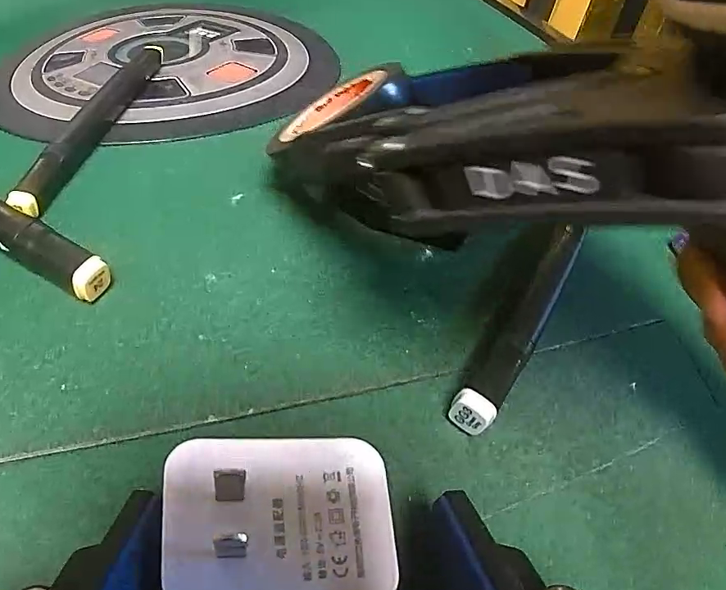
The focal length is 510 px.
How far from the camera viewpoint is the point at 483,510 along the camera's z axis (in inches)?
5.23

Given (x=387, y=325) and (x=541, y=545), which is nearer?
(x=541, y=545)

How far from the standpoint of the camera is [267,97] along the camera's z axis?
257 millimetres

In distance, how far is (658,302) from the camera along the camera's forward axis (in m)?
0.221

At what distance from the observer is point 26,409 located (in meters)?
0.119

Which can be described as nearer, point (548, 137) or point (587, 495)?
point (548, 137)

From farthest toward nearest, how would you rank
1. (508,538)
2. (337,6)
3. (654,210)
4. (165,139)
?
(337,6) > (165,139) > (508,538) > (654,210)

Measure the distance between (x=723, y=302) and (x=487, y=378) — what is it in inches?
2.91

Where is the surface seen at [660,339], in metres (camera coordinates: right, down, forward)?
(0.137, 0.015, 0.203)

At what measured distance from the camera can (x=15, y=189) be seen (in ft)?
0.520

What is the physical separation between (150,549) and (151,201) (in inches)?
5.31

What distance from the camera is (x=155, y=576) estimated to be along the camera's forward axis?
0.327 feet

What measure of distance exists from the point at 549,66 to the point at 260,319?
0.427 feet

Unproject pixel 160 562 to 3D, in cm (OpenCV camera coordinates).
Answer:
(-4.8, 6.3, 10.1)

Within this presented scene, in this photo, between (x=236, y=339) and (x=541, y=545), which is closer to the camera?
(x=541, y=545)

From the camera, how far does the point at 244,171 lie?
0.209m

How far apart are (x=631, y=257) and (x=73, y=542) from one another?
0.876 ft

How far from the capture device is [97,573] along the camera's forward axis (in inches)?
2.83

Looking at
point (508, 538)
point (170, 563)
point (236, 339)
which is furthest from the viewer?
point (236, 339)

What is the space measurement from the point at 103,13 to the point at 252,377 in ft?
1.186

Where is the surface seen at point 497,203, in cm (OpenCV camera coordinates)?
(2.4, -1.7, 8.7)

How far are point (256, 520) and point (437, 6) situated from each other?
0.522 meters

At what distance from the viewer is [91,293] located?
14.5 centimetres
